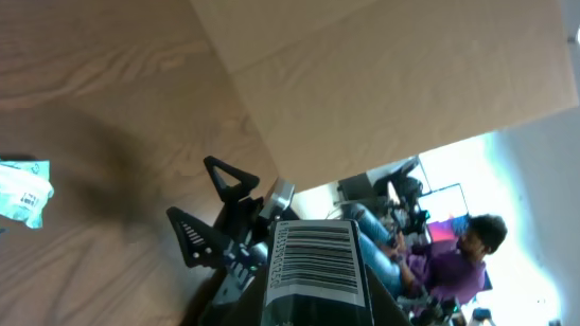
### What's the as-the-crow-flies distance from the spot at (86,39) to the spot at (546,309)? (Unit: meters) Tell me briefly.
Estimated: 5.134 metres.

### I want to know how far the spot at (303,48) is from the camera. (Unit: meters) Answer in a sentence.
It's 0.886 metres away.

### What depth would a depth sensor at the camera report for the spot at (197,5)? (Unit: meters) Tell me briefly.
Around 0.915 metres.

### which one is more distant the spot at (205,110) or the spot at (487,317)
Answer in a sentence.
The spot at (487,317) is the more distant one.

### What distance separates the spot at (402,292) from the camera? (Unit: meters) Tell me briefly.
Estimated at 1.801 metres.

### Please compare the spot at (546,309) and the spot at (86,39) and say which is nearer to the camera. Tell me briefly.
Closer: the spot at (86,39)

